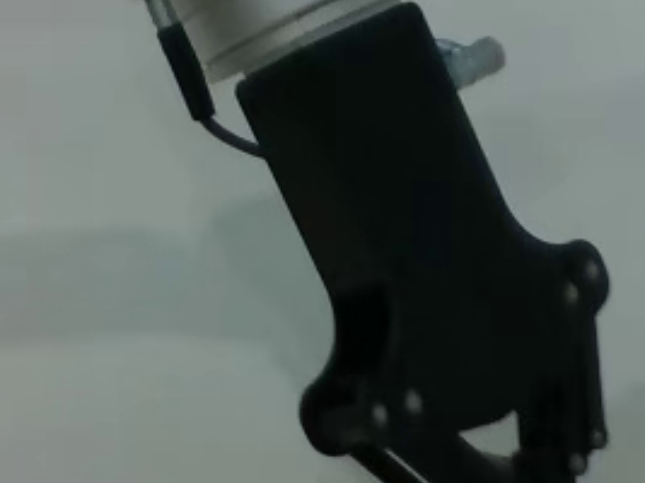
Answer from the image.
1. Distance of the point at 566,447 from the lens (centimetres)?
33.1
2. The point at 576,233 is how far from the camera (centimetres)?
54.3
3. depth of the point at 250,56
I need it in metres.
0.315
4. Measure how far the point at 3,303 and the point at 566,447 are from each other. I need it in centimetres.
23.3
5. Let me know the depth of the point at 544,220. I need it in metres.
0.549
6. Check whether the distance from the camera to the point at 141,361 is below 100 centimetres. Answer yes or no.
yes
